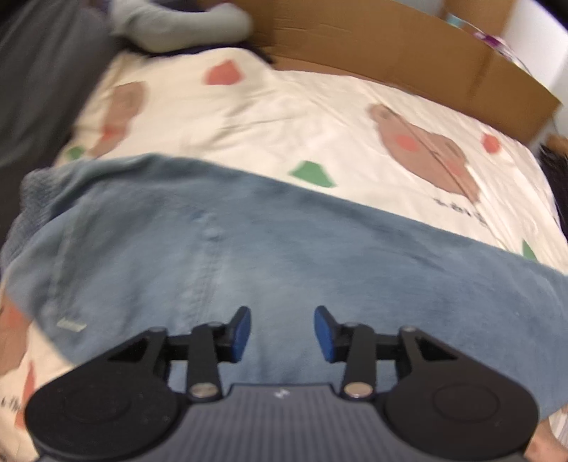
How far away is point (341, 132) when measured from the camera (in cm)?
37.3

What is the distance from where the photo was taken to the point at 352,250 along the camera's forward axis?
0.269m

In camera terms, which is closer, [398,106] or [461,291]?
[461,291]

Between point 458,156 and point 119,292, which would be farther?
point 458,156

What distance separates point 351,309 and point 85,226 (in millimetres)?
275

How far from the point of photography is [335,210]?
27.3 centimetres

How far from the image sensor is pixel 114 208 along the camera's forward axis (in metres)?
0.221

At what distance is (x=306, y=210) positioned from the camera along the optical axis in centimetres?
27.3

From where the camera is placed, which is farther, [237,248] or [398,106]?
[398,106]

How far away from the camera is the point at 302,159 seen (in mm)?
340

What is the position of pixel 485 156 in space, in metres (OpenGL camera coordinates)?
(0.424, 0.185, -0.404)

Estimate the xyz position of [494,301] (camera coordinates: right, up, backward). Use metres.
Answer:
(0.268, -0.070, -0.247)

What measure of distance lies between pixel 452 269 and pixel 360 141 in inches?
9.03

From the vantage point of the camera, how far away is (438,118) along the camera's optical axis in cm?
44.5

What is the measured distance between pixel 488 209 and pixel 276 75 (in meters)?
0.441

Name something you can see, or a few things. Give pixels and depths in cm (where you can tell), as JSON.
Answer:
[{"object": "cream bedsheet", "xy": [319, 117], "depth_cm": 38.5}, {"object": "cardboard box", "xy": [408, 53], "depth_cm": 41.1}, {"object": "grey garment", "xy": [177, 25]}]

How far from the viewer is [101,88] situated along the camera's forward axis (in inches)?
12.06

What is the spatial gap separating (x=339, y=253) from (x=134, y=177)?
0.226 m
